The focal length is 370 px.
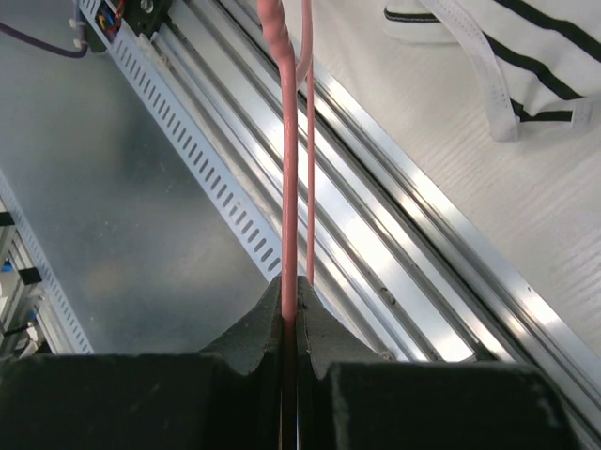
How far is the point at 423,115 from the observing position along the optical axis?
0.245 metres

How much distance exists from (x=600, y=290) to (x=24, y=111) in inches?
28.70

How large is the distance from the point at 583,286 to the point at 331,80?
21.3cm

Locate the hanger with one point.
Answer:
(285, 187)

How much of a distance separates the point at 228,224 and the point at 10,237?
0.529 meters

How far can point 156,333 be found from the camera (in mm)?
443

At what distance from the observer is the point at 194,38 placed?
0.348m

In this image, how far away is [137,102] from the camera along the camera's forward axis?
40.5 centimetres

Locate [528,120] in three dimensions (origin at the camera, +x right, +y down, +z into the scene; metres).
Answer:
(0.113, -0.053, 0.180)

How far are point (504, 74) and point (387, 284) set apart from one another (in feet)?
0.508

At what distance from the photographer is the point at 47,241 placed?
0.574 meters

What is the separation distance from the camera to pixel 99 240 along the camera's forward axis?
486 millimetres

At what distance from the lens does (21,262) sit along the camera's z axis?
64.5 centimetres

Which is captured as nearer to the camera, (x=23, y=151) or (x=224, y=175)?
(x=224, y=175)

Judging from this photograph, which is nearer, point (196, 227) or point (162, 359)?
point (162, 359)

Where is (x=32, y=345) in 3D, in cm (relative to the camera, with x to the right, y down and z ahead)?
(-49.4, 21.7, 67.0)

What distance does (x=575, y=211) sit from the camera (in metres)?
0.206

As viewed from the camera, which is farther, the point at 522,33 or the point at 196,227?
the point at 196,227
